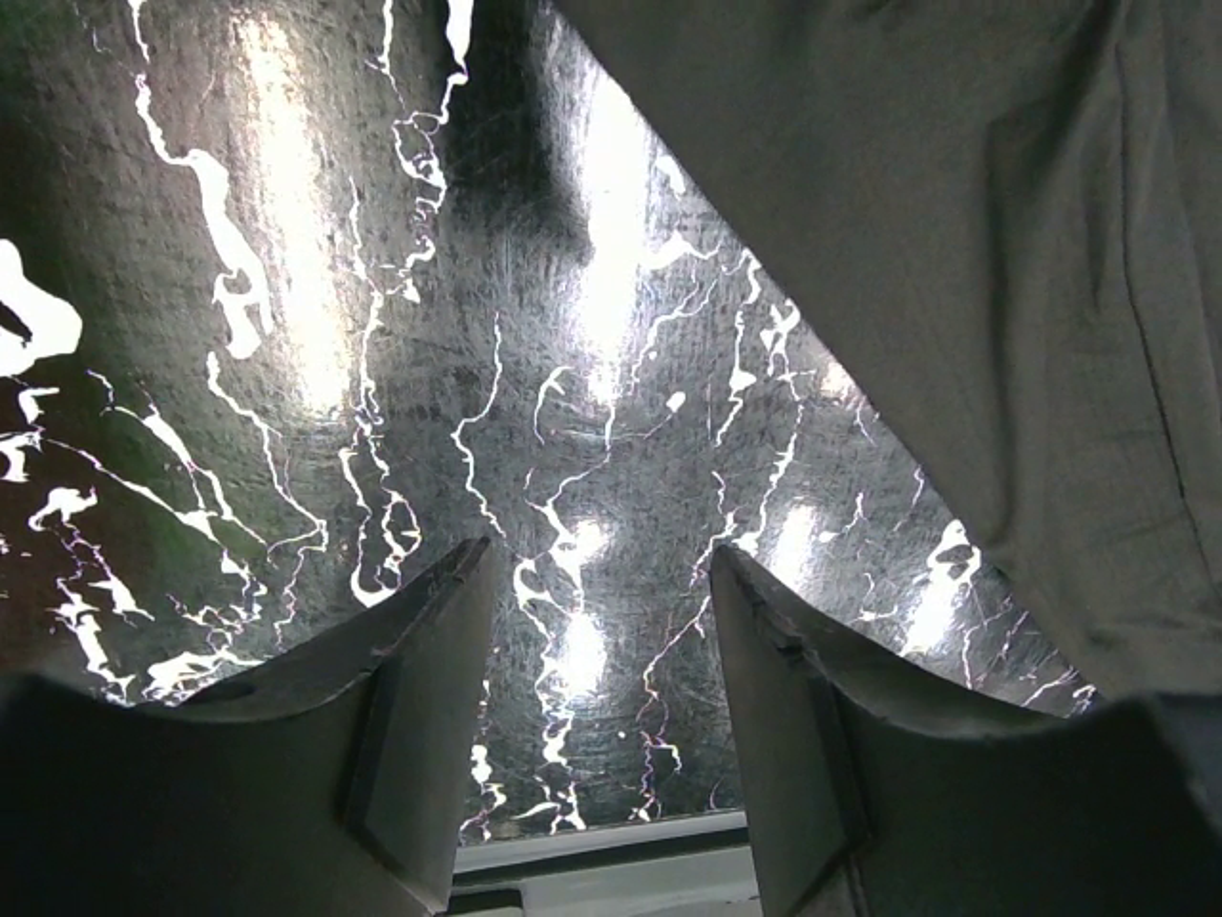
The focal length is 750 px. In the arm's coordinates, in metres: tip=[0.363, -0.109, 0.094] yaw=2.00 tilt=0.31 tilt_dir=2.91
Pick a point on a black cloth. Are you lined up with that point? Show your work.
Black cloth: at (978, 186)
Spot straight below the gripper: (552, 368)
Gap right in the picture ~ 0.119 m
Gap up in the picture ~ 0.049 m
Picture right, in the arm's axes = (cos(yaw), sin(yaw)) = (cos(2.00), sin(2.00)) = (-0.416, 0.909)
Picture up, in the arm's axes = (-sin(yaw), cos(yaw)) = (-0.909, -0.416)
Move = gap right * picture right + gap up * picture up = 0.119 * (-0.416, 0.909) + 0.049 * (-0.909, -0.416) = (-0.094, 0.088) m
Target = tip + move = (0.363, -0.109) + (-0.094, 0.088) = (0.269, -0.021) m
Length of the move = sqrt((-0.094)**2 + 0.088**2) = 0.129 m
Lined up (within 0.02 m)? 0.129 >= 0.02, so no
